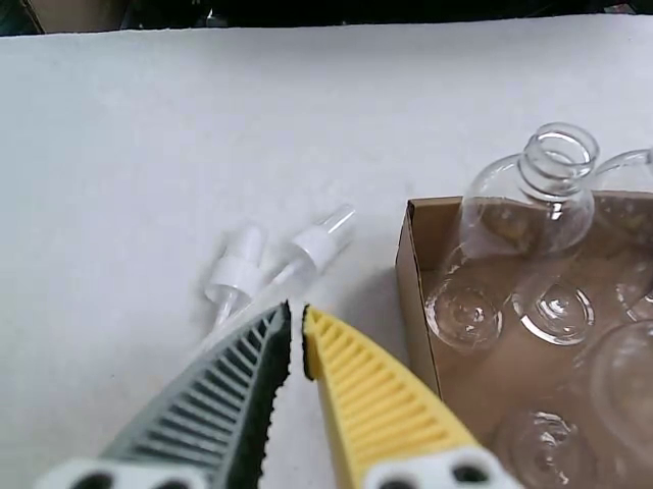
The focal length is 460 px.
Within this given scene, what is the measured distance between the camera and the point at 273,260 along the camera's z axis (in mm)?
252

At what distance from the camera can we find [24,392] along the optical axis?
20.7 cm

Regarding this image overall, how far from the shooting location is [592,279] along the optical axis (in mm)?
243

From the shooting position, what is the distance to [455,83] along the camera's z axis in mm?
360

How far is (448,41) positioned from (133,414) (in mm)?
364

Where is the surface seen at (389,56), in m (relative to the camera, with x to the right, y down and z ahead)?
(0.050, -0.155, 0.378)

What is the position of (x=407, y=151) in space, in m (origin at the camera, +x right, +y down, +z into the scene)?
(0.054, -0.064, 0.311)

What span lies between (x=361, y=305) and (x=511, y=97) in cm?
21.9

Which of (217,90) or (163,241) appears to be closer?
(163,241)

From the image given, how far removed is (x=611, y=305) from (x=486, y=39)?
262mm

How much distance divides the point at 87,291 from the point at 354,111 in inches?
8.35

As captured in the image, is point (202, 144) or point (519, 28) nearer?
point (202, 144)

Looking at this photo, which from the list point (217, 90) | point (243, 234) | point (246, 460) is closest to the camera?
point (246, 460)

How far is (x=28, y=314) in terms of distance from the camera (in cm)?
23.1

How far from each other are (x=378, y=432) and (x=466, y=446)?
17 millimetres

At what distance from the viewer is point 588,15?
1.378ft

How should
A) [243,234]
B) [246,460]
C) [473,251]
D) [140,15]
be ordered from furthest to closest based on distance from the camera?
[140,15]
[243,234]
[473,251]
[246,460]

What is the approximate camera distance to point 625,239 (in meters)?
0.225

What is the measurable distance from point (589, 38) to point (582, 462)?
14.33 inches

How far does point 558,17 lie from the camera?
16.37 inches

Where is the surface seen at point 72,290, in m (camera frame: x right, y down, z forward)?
(-0.132, 0.024, 0.240)

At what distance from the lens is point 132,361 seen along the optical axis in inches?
8.52

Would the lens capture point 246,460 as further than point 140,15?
No
